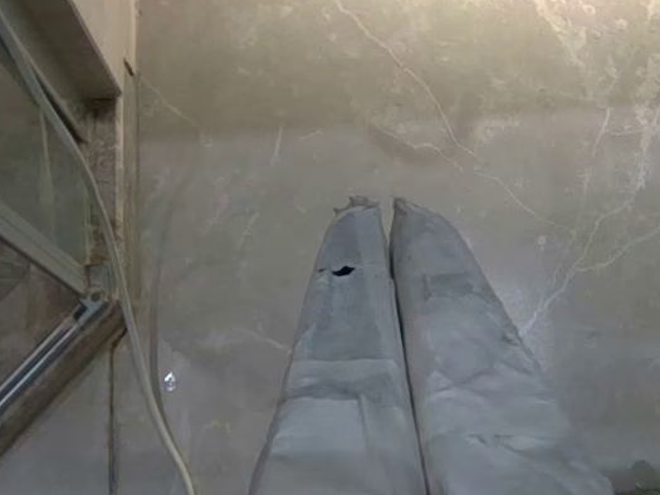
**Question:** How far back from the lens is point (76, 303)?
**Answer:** I'd estimate 0.63 meters.

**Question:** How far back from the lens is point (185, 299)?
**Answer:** I'd estimate 0.68 meters.

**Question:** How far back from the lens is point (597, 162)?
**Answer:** I'd estimate 0.71 meters.

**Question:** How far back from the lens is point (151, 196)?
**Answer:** I'd estimate 0.70 meters.

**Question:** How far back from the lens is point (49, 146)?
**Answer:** I'd estimate 0.57 meters.

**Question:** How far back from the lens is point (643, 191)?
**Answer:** I'd estimate 0.71 meters.

